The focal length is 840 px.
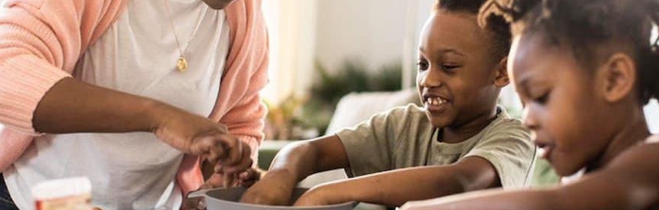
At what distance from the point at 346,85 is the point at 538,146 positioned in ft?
13.3

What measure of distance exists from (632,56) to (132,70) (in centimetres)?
75

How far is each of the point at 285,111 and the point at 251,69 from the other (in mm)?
2980

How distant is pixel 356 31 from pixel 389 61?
0.89 feet

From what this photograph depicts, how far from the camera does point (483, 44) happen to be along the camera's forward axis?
1.18 m

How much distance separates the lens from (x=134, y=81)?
1.25m

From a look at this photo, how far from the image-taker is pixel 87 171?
1284 mm

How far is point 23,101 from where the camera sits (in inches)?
41.1

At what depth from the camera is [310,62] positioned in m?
4.87

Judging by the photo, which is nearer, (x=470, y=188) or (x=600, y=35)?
(x=600, y=35)

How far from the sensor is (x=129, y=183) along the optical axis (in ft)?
4.26

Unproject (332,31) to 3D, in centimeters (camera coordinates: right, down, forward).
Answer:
(2, -44, 502)

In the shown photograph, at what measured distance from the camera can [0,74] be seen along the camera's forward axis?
105 centimetres

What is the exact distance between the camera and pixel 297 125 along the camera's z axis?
4384mm

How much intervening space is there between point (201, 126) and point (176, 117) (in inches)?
1.3

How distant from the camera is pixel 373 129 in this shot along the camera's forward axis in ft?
4.30

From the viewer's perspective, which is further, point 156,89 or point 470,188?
point 156,89

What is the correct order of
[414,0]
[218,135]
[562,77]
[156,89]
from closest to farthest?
[562,77] < [218,135] < [156,89] < [414,0]

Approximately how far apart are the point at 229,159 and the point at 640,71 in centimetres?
50

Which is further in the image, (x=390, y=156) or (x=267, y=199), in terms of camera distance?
(x=390, y=156)

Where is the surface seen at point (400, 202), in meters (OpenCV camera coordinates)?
(0.09, 0.12, 1.02)

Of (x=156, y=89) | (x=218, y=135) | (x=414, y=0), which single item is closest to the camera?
(x=218, y=135)

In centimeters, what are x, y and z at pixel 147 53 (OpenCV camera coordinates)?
(-27, -8, 126)
